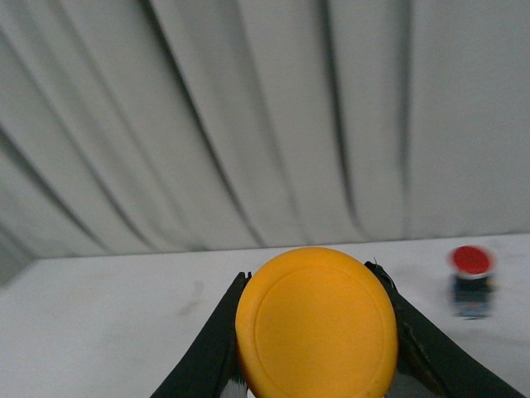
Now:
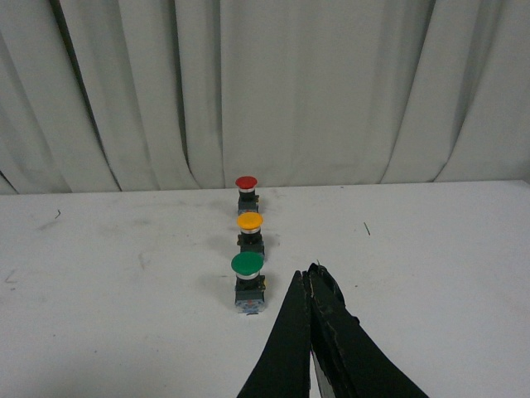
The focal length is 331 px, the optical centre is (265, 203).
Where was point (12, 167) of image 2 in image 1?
[149, 228]
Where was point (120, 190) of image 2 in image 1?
[263, 246]
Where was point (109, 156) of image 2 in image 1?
[247, 211]
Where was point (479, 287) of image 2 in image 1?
out of view
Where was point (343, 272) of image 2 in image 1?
out of view
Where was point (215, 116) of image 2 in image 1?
[397, 144]
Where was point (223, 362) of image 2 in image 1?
out of view
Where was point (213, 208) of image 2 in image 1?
[400, 282]
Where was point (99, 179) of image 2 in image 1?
[238, 236]
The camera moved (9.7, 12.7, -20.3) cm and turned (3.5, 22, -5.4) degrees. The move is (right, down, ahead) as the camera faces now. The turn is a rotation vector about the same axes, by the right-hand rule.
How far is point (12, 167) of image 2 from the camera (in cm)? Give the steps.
Match in image 1: (149, 228)
Lens distortion: small
Without the rotation = (149, 228) rotated by (-3.5, -22, 5.4) degrees = (-31, 237)
Shift in y = 237 − 167 = 70 px
Pixels from centre = 237 − 203 = 34 px
Depth = (focal length × move down − pixels from centre × move ahead) ÷ shift = (331 × 12.7 − 34 × (-20.3)) ÷ 70 = (4203.7 − (-690.2)) ÷ 70 = 4893.9 ÷ 70 = 69.9 cm
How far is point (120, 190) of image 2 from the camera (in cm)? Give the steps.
Match in image 1: (263, 246)
Lens distortion: small
Without the rotation = (263, 246) rotated by (-3.5, -22, 5.4) degrees = (123, 265)
Shift in y = 265 − 190 = 75 px
Pixels from centre = 265 − 203 = 62 px
Depth = (focal length × move down − pixels from centre × move ahead) ÷ shift = (331 × 12.7 − 62 × (-20.3)) ÷ 75 = (4203.7 − (-1258.6)) ÷ 75 = 5462.3 ÷ 75 = 72.8 cm
